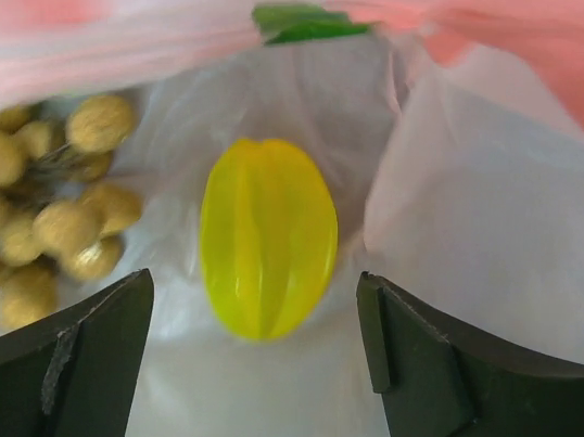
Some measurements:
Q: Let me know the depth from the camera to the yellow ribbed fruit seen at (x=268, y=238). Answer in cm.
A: 17.8 centimeters
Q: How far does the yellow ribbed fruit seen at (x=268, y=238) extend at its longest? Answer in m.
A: 0.090 meters
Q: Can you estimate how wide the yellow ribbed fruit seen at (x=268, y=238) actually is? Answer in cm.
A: 6.1 centimeters
